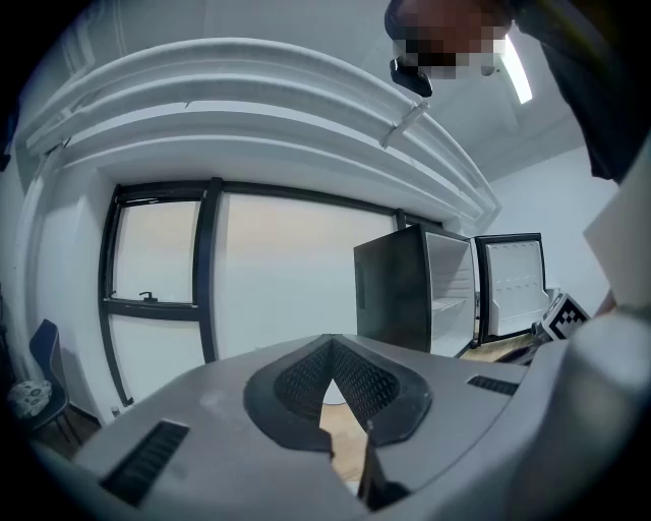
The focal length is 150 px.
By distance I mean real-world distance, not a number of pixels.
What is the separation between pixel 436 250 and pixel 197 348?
4.672ft

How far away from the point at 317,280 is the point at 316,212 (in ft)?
1.74

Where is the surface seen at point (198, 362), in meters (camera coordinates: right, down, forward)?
(-0.808, 0.644, 0.684)

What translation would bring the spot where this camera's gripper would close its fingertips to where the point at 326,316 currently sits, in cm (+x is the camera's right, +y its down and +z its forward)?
(-2.4, 36.4, 97.5)

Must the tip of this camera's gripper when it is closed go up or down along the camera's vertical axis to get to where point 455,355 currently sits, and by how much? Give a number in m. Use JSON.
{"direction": "down", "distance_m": 0.282}

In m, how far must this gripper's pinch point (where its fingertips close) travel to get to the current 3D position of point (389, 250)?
0.42

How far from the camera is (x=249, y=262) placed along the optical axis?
0.95 m

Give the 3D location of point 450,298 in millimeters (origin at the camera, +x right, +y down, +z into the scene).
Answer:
(556, 177, 585)

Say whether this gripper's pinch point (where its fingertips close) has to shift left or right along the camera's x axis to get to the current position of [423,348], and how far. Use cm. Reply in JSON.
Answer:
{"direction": "right", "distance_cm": 24.6}

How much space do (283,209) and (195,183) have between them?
25.86 inches

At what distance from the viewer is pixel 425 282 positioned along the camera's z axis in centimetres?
35.5

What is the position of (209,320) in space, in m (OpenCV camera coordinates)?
(-0.700, 0.353, 0.739)

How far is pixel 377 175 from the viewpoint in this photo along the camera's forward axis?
109.0cm

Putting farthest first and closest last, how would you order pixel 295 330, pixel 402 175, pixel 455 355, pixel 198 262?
1. pixel 402 175
2. pixel 295 330
3. pixel 198 262
4. pixel 455 355

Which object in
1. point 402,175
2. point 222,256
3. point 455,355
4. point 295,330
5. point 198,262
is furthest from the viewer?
point 402,175

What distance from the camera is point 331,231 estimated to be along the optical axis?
1.20 meters

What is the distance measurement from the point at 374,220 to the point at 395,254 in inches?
41.16

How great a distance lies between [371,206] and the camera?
1369mm

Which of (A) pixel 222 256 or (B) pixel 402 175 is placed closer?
(A) pixel 222 256

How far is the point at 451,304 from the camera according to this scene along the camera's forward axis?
1.505 feet

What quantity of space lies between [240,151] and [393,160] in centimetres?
110.7

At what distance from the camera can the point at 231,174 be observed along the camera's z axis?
0.85 m

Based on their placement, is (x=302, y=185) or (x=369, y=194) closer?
(x=302, y=185)

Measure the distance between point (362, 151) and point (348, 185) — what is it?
28.5 cm

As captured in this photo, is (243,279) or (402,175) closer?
(243,279)

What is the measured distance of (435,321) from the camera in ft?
2.12

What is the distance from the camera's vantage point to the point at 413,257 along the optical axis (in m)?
0.39
